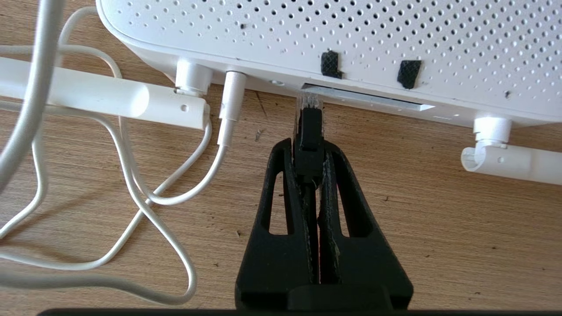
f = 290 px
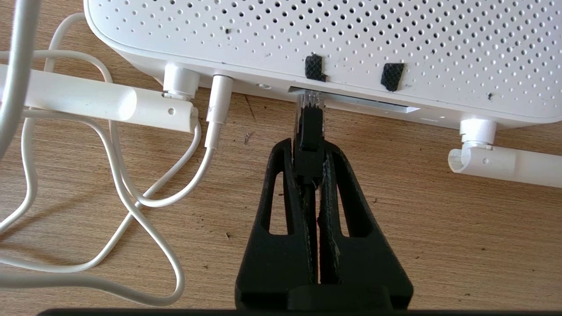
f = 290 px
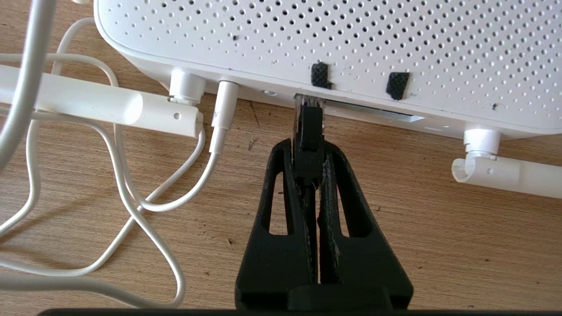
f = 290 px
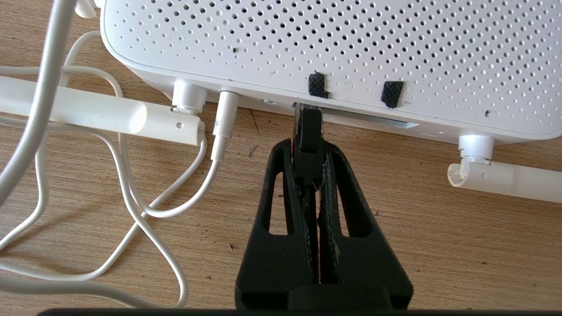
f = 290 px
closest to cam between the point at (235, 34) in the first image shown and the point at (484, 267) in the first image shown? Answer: point at (235, 34) in the first image shown
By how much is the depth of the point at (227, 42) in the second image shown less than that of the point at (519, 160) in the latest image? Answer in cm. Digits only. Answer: 6.2
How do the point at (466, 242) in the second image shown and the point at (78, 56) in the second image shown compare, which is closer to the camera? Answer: point at (78, 56) in the second image shown
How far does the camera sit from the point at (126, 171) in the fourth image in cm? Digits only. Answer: 15.1
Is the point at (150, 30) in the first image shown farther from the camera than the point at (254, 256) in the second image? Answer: Yes.
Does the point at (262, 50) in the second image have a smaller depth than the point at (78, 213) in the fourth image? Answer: Yes.
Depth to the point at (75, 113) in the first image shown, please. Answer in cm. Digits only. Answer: 13.1
